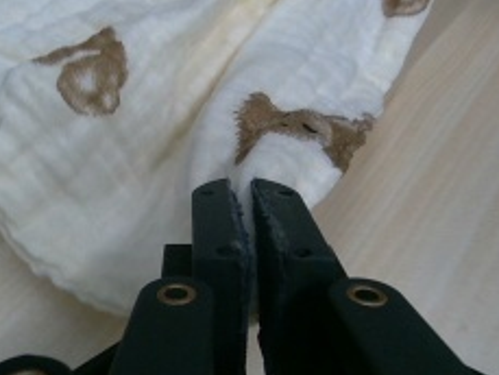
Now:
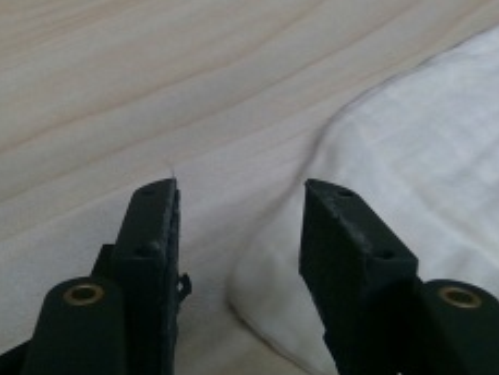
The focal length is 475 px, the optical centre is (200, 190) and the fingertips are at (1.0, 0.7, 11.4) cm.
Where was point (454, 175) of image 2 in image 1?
[6, 28]
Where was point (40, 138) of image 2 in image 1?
out of view
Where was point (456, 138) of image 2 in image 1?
[13, 8]
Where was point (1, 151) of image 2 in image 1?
out of view
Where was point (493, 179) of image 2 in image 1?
[36, 26]
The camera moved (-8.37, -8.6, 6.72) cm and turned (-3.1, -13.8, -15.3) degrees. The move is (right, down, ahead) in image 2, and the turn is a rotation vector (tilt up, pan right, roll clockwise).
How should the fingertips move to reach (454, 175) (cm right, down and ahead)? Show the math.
In image 1: (6, 28)
Lens distortion: small
With the camera's turn undone = (6, 28) rotated by (3.1, 13.8, 15.3) degrees = (176, -21)
Parallax in x = 176 - 454 = -278 px
Pixels from centre = 176 - 200 = -24 px
Depth = (focal length * move right - pixels from centre * move ahead) / parallax = (475 * (-8.37) - (-24) * 6.72) / (-278) = (-3975.75 - (-161.28)) / (-278) = -3814.47 / (-278) = 13.7 cm
Right of the camera = (x - centre x) * depth / focal length = (454 - 200) * 13.7 / 475 = 7.3 cm
Down from the camera = (y - centre y) * depth / focal length = (175 - 190) * 13.7 / 475 = -0.4 cm
From the fingertips = (right, down, depth) - fingertips = (7.3, -0.4, 13.7) - (1.0, 0.7, 11.4) = (6.3, -1.1, 2.3) cm
Between the fingers? no
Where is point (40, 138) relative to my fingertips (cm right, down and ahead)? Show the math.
In image 1: out of view, so can't triangulate
Estimated depth: about 13.5 cm
Right of the camera = (x - centre x) * depth / focal length = (40 - 200) * 13.5 / 475 = -4.5 cm
Down from the camera = (y - centre y) * depth / focal length = (138 - 190) * 13.5 / 475 = -1.5 cm
From the fingertips = (right, down, depth) - fingertips = (-4.5, -1.5, 13.5) - (1.0, 0.7, 11.4) = (-5.5, -2.2, 2.1) cm
Between the fingers? no
